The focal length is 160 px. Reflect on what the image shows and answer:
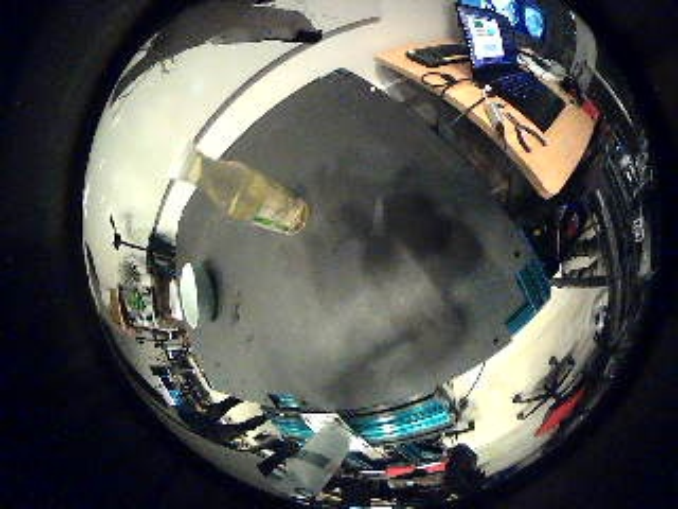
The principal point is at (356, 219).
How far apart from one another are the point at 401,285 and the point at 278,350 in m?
0.268

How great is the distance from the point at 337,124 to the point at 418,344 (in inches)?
18.09

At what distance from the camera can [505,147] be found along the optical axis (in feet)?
0.828

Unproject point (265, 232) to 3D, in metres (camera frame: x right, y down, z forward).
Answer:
(-0.221, 0.033, 0.311)

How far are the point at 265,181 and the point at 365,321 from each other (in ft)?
0.790

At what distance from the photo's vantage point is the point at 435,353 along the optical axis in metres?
0.173

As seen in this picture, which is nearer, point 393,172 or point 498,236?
point 498,236

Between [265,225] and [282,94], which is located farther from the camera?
[282,94]

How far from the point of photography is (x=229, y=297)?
0.287 m

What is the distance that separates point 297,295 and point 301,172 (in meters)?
0.249

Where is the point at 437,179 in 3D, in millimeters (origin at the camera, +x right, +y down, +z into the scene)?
(112, -61, 252)

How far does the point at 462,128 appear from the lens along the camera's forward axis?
0.781 m

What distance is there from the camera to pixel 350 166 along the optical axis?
303 mm

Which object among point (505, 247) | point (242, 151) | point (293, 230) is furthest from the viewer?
point (242, 151)

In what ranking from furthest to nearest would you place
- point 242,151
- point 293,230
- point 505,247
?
point 242,151, point 293,230, point 505,247

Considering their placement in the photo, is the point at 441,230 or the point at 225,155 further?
the point at 225,155

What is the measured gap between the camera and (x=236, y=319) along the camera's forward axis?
0.872ft

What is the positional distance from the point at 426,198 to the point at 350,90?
1.306 ft

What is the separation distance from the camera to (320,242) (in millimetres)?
269

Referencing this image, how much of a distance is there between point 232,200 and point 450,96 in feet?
1.624

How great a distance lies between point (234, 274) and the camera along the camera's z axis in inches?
11.92

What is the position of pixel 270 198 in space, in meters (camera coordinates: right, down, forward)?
(-0.133, -0.025, 0.197)

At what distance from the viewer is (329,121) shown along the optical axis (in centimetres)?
36.8
